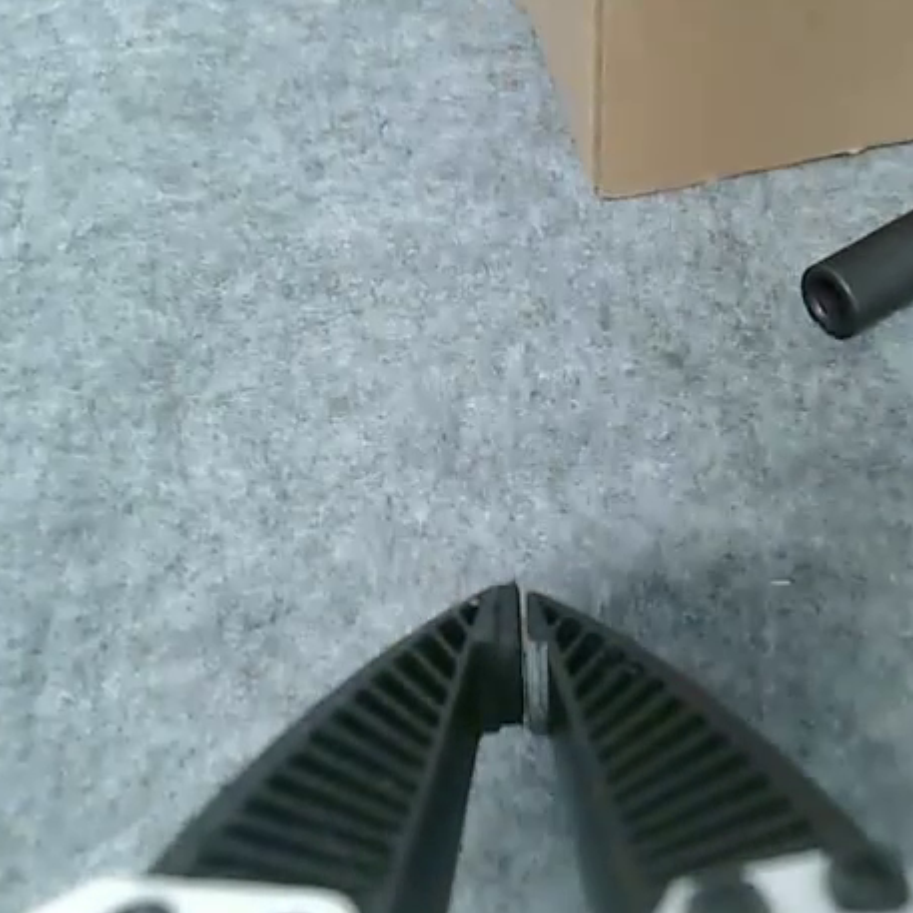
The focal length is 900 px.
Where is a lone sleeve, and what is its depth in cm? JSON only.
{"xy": [884, 270], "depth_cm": 19.6}
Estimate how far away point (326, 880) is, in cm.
8.0
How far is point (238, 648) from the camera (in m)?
0.176
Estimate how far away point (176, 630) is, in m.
0.178
